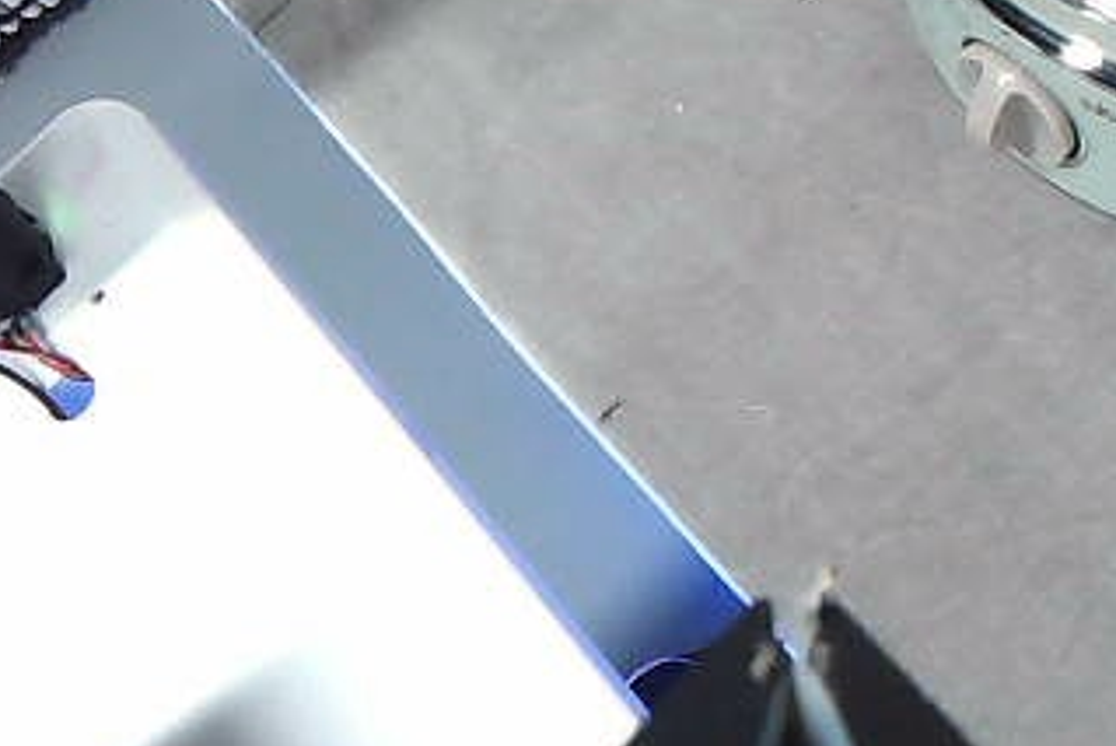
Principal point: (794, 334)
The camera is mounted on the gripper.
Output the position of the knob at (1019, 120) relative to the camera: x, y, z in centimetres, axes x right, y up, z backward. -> (5.6, 5.3, -39.3)
